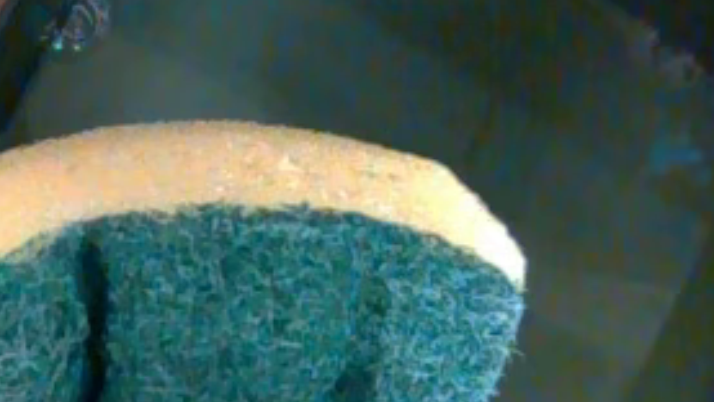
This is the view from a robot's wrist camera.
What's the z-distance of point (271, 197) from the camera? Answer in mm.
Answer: 68
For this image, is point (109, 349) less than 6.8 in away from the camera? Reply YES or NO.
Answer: YES.
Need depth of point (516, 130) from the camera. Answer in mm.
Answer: 183
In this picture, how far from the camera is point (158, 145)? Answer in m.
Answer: 0.070
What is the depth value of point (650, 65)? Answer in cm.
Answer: 19.7
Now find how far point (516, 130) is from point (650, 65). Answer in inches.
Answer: 1.4
